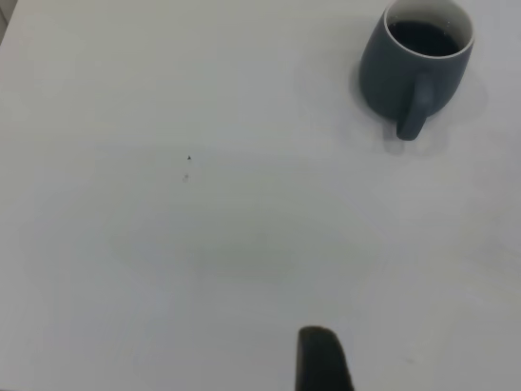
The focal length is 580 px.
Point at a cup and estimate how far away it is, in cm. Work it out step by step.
Pixel: (412, 62)
Endpoints: (369, 39), (458, 87)
Span in pixels = sqrt((458 - 369)^2 + (87 - 39)^2) = 101 px
Physical span: about 9.0 cm
Distance = focal length * physical span / span in pixels = 580 * 9.0 / 101 = 51.7 cm
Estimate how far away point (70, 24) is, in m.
0.624
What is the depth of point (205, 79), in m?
0.590
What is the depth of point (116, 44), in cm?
61.1
